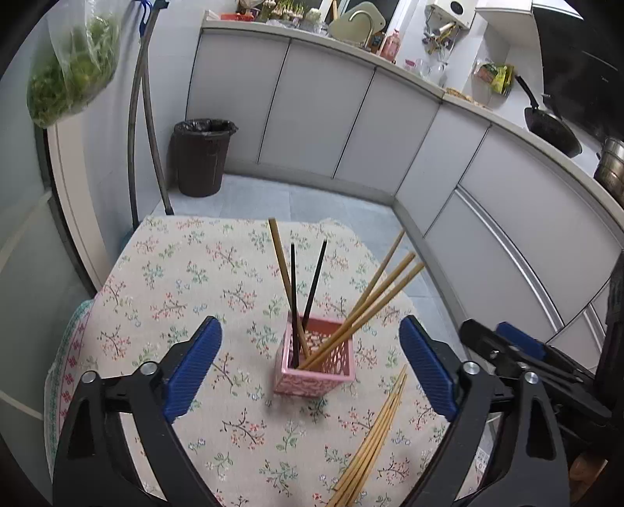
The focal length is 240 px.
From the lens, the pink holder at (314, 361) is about 27.0 centimetres away.
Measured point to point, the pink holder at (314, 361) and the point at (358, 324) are 7.2 centimetres apart.
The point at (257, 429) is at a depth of 23.7 centimetres.
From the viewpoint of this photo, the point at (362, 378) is 33.1 centimetres away.
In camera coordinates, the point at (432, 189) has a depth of 105.4 centimetres.
